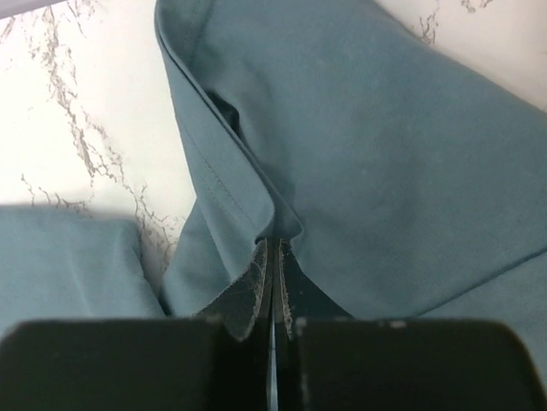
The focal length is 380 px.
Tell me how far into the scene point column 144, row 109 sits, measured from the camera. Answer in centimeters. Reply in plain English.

19.5 centimeters, roughly.

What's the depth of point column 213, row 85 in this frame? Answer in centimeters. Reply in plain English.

18.0 centimeters, roughly.

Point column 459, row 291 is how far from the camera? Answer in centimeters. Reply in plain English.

Close to 14.9 centimeters.

